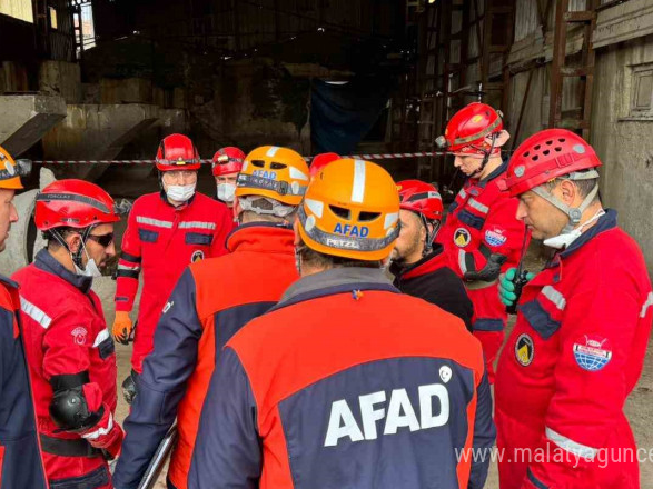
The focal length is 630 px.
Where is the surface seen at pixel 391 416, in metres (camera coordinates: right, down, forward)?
(0.14, 0.38, 1.43)

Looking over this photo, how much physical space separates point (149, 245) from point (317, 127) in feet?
60.5

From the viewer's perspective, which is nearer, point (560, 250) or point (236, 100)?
point (560, 250)

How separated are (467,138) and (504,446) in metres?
2.22

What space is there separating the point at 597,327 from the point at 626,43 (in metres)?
6.38

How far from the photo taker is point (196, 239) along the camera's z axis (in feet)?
13.9

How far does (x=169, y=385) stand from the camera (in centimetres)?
202

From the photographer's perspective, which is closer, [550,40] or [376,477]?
[376,477]

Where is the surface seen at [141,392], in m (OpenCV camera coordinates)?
(-0.61, 0.49, 2.04)

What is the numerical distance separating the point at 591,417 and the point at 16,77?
12.2m

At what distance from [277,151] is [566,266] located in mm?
1184

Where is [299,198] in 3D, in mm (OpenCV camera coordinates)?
(-105, -178, 2455)

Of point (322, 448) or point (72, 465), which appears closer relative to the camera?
point (322, 448)

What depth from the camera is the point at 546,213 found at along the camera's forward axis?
2379 millimetres

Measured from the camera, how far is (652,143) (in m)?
6.93

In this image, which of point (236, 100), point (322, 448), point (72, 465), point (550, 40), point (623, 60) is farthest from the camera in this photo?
point (236, 100)

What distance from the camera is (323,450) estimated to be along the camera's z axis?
1.40m

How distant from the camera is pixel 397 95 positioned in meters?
23.2

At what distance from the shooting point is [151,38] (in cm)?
2244

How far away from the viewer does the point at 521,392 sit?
8.08ft

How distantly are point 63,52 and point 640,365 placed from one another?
21995 mm

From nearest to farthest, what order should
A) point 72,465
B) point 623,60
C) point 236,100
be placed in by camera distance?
point 72,465 < point 623,60 < point 236,100

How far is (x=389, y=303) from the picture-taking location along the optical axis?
59.8 inches
